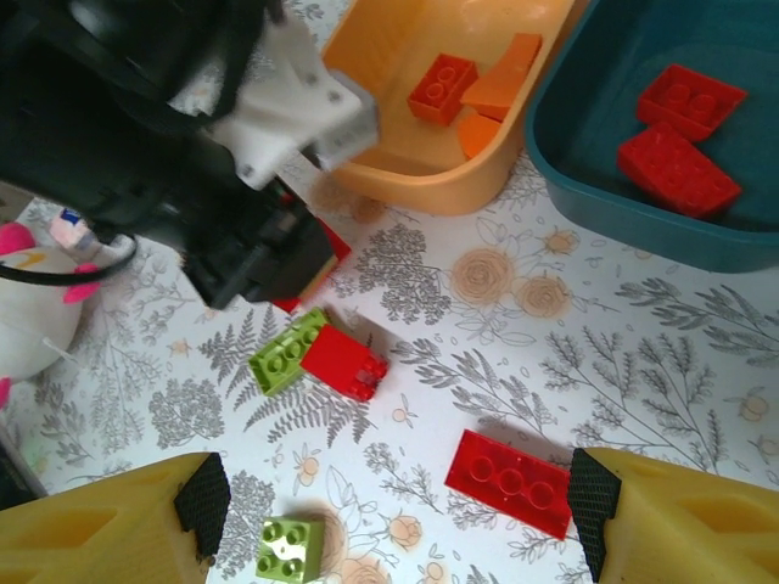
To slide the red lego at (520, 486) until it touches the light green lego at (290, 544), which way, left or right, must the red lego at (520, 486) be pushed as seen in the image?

Left

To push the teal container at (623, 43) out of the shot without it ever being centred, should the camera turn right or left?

Left

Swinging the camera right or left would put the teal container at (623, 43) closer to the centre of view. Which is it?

Right

